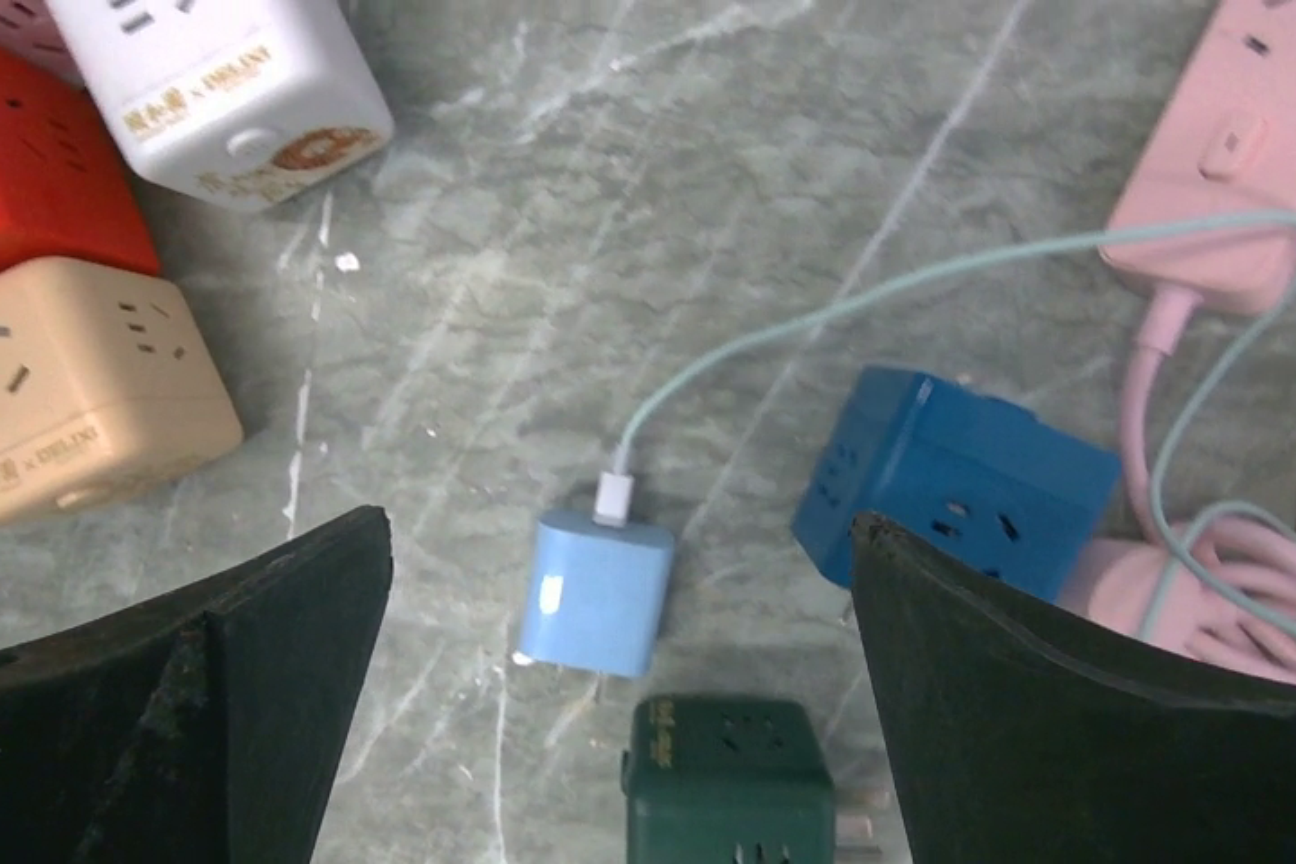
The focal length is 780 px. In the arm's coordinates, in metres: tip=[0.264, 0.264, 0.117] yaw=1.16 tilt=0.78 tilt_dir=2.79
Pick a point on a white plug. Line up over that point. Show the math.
White plug: at (231, 85)
Spot straight below the gripper: (648, 456)
Gap right in the image ≈ -0.097 m
Gap up in the image ≈ 0.097 m
Image right, in the arm's axes = (cos(yaw), sin(yaw)) = (cos(1.16), sin(1.16)) = (0.399, 0.917)
Image up, in the arm's axes = (-sin(yaw), cos(yaw)) = (-0.917, 0.399)
Move = gap right * image right + gap up * image up = -0.097 * (0.399, 0.917) + 0.097 * (-0.917, 0.399) = (-0.128, -0.050) m
New position = tip + move = (0.264, 0.264) + (-0.128, -0.050) = (0.136, 0.214) m
Length of the move = sqrt((-0.128)^2 + (-0.050)^2) = 0.137 m
Lined up to begin with (within 0.02 m)? 0.137 >= 0.02, so no
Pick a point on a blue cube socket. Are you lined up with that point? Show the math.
Blue cube socket: at (947, 459)
Spot straight below the gripper: (648, 456)
Gap right in the image ≈ 0.079 m
Gap up in the image ≈ 0.007 m
Image right, in the arm's axes = (cos(yaw), sin(yaw)) = (cos(1.16), sin(1.16)) = (0.399, 0.917)
Image up, in the arm's axes = (-sin(yaw), cos(yaw)) = (-0.917, 0.399)
Move = gap right * image right + gap up * image up = 0.079 * (0.399, 0.917) + 0.007 * (-0.917, 0.399) = (0.025, 0.075) m
New position = tip + move = (0.264, 0.264) + (0.025, 0.075) = (0.289, 0.339) m
Length of the move = sqrt(0.025^2 + 0.075^2) = 0.079 m
Lined up (within 0.02 m)? 0.079 >= 0.02, so no
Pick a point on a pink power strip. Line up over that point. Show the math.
Pink power strip: at (1286, 89)
Spot straight below the gripper: (648, 456)
Gap right in the image ≈ 0.171 m
Gap up in the image ≈ 0.104 m
Image right, in the arm's axes = (cos(yaw), sin(yaw)) = (cos(1.16), sin(1.16)) = (0.399, 0.917)
Image up, in the arm's axes = (-sin(yaw), cos(yaw)) = (-0.917, 0.399)
Move = gap right * image right + gap up * image up = 0.171 * (0.399, 0.917) + 0.104 * (-0.917, 0.399) = (-0.027, 0.198) m
New position = tip + move = (0.264, 0.264) + (-0.027, 0.198) = (0.237, 0.462) m
Length of the move = sqrt((-0.027)^2 + 0.198^2) = 0.200 m
Lined up to begin with (within 0.02 m)? 0.200 >= 0.02, so no
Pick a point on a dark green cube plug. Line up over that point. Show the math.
Dark green cube plug: at (724, 769)
Spot straight below the gripper: (648, 456)
Gap right in the image ≈ 0.025 m
Gap up in the image ≈ -0.082 m
Image right, in the arm's axes = (cos(yaw), sin(yaw)) = (cos(1.16), sin(1.16)) = (0.399, 0.917)
Image up, in the arm's axes = (-sin(yaw), cos(yaw)) = (-0.917, 0.399)
Move = gap right * image right + gap up * image up = 0.025 * (0.399, 0.917) + (-0.082) * (-0.917, 0.399) = (0.085, -0.010) m
New position = tip + move = (0.264, 0.264) + (0.085, -0.010) = (0.349, 0.254) m
Length of the move = sqrt(0.085^2 + (-0.010)^2) = 0.086 m
Lined up to begin with (within 0.02 m)? 0.086 >= 0.02, so no
